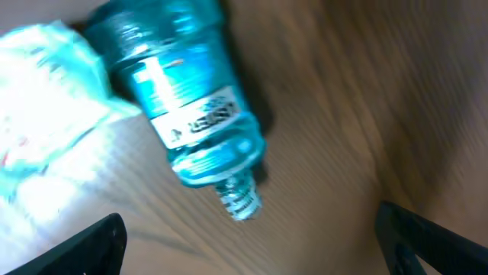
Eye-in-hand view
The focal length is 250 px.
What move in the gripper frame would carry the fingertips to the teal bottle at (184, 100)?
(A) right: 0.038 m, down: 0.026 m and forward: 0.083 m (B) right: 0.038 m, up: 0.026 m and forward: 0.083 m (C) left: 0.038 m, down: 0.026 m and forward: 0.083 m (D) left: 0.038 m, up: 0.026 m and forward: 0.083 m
(D)
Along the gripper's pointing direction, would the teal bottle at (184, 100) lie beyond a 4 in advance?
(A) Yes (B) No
(B)
